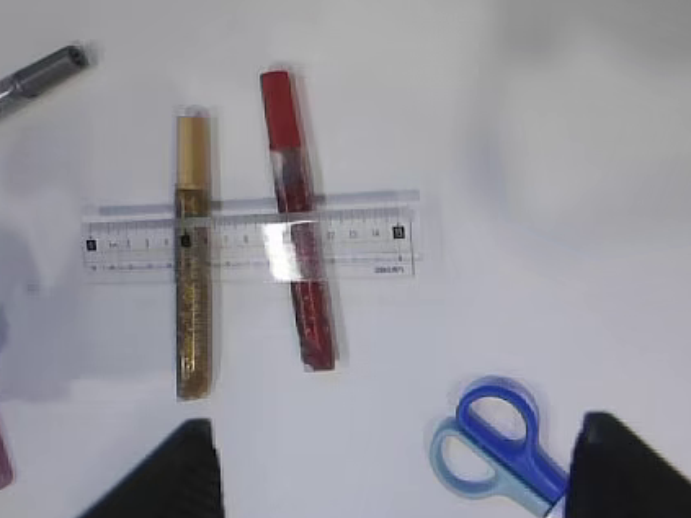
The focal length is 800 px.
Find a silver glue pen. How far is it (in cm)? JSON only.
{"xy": [4, 97], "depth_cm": 38.5}
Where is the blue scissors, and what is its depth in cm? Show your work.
Position in the image: (526, 476)
Edge pixels: (494, 496), (531, 395)
Size in pixels = √((531 − 494)² + (496 − 395)²) = 108 px
True size ≈ 4.6 cm
Depth = focal length × true size / size in pixels = 800 × 4.6 / 108 = 34.1 cm
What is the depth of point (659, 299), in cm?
30.9
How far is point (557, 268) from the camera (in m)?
0.321
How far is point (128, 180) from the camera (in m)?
0.381
